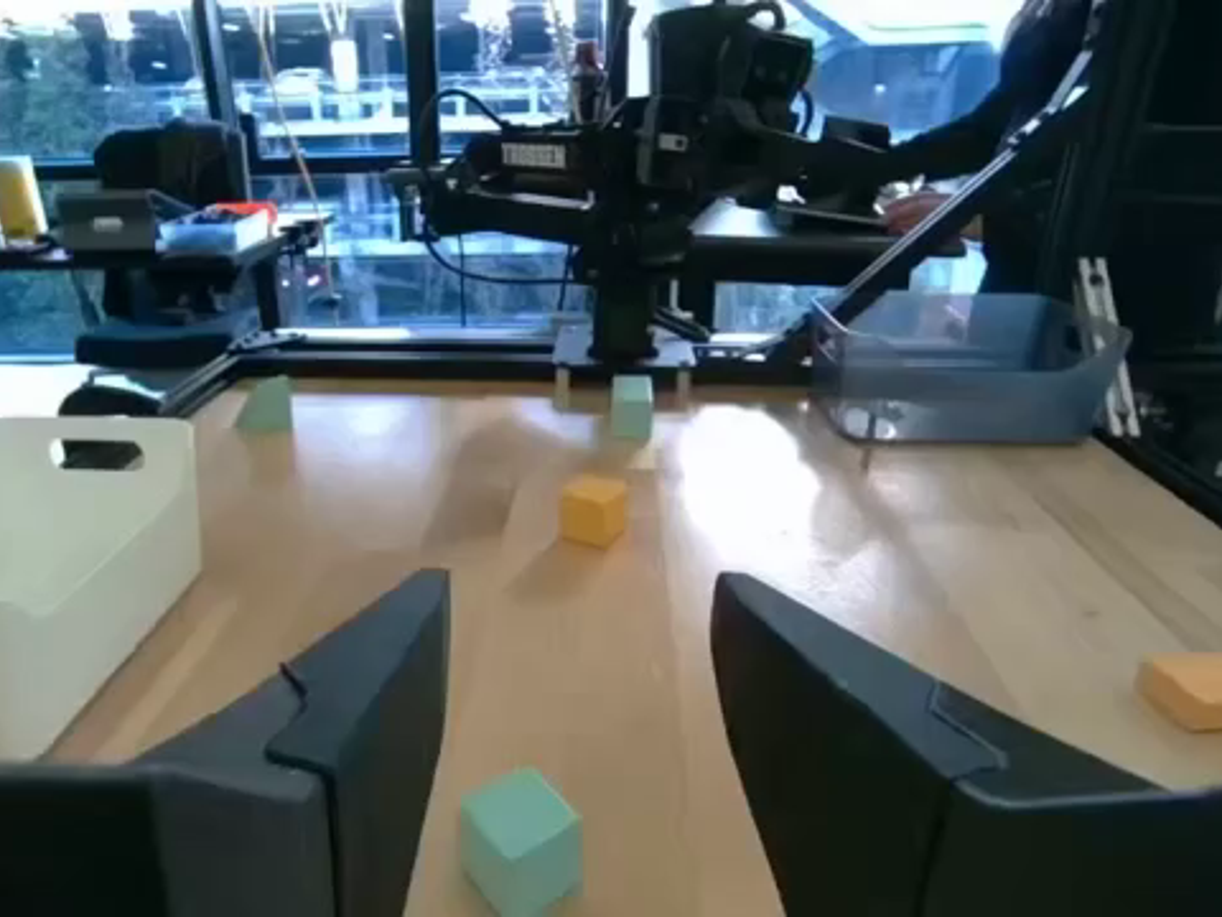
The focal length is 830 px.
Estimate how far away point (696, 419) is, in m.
0.673
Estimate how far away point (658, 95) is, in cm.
53.8
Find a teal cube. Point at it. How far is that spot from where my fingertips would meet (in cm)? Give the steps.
Where the fingertips would meet: at (585, 612), depth: about 11.0 cm
Teal cube: at (520, 836), depth: about 26.0 cm
Forward = object depth - fingertip depth = 26.0 - 11.0 = 15.0 cm
Right of the fingertips: about -0.7 cm
Down from the fingertips: about 9.8 cm
Straight-line distance = sqrt(forward^2 + right^2 + down^2) = sqrt(15.0^2 + (-0.7)^2 + 9.8^2) = 17.9 cm
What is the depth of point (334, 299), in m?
3.177
